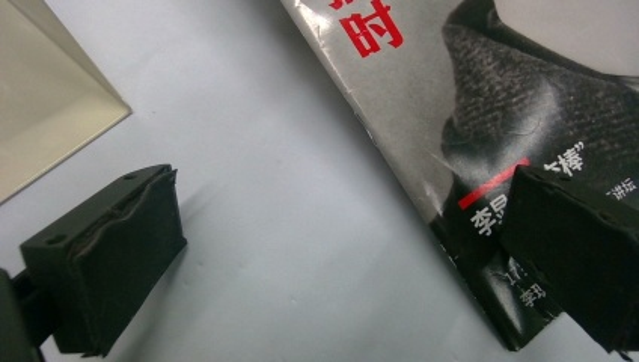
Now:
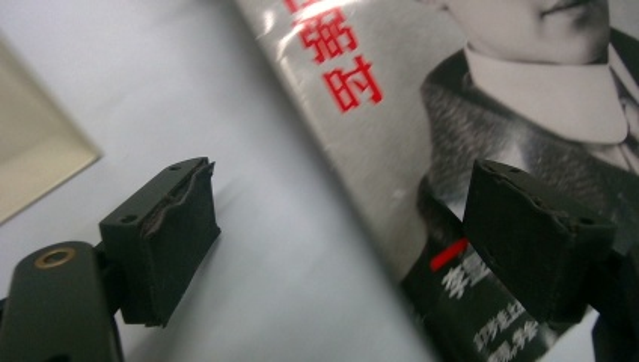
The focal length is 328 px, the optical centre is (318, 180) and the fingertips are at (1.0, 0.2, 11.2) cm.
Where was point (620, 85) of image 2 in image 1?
out of view
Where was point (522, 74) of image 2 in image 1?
[552, 7]
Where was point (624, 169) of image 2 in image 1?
out of view
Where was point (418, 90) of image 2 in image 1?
[439, 32]
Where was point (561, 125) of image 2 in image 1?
[596, 60]
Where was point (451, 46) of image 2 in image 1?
out of view
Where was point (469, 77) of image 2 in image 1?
[494, 14]
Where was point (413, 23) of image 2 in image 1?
out of view
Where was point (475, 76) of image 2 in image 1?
[501, 12]
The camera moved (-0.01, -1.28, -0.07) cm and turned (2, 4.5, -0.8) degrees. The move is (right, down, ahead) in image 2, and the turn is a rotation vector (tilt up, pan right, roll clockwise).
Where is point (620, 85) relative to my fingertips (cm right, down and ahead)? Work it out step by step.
In image 1: out of view, so can't triangulate
Depth ~ 13.0 cm
Right of the camera = (x - centre x) * depth / focal length = (620 - 318) * 13.0 / 328 = 12.0 cm
Down from the camera = (y - centre y) * depth / focal length = (85 - 180) * 13.0 / 328 = -3.8 cm
Offset = (right, down, depth) - fingertips = (12.0, -3.8, 13.0) - (1.0, 0.2, 11.2) = (11.0, -4.0, 1.8) cm
Between the fingers? no
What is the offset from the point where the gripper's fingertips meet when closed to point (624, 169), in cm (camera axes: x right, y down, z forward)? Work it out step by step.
In image 1: out of view, so can't triangulate
Depth ~ 11.2 cm
Right of the camera ~ 10.6 cm
Down from the camera ~ -0.4 cm
Offset = (right, down, depth) - fingertips = (10.6, -0.4, 11.2) - (1.0, 0.2, 11.2) = (9.6, -0.6, 0.0) cm
Between the fingers? no
